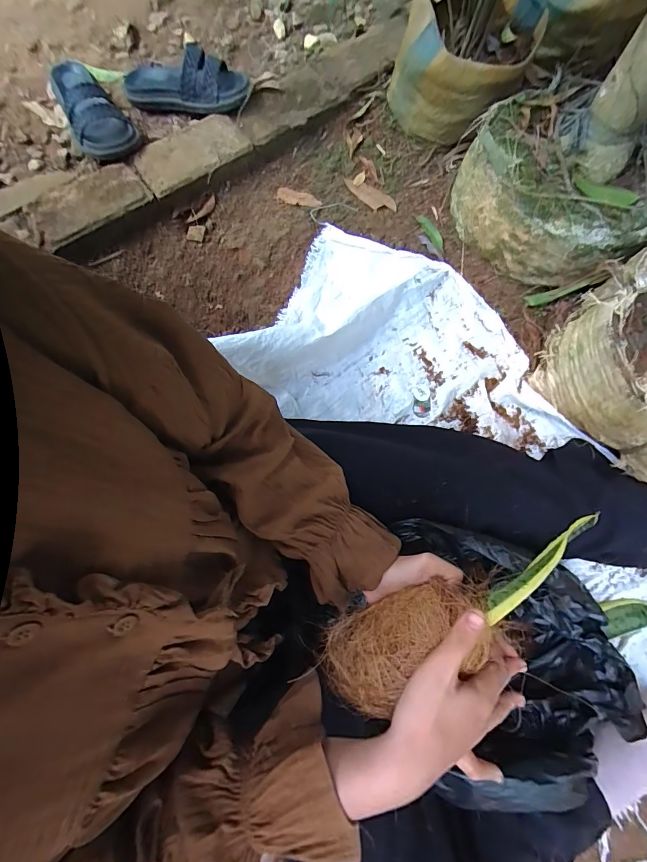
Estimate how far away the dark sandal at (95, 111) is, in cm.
68.5
